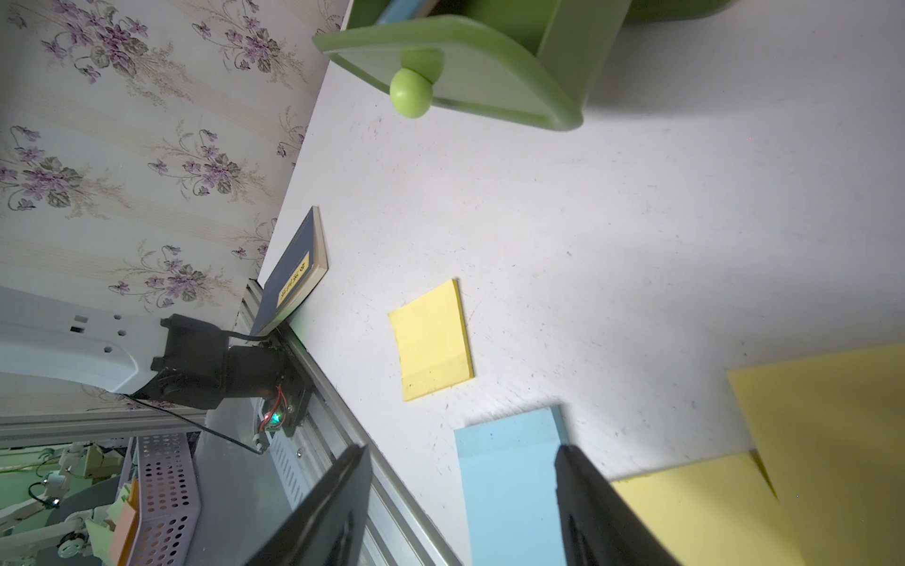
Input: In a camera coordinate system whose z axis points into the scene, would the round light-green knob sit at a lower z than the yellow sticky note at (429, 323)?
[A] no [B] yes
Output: [B] yes
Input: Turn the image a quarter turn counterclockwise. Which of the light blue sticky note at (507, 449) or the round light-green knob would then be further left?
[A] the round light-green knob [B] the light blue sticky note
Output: [A] the round light-green knob
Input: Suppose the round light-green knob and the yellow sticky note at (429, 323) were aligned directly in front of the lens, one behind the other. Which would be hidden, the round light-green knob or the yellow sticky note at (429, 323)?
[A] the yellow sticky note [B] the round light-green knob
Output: [A] the yellow sticky note
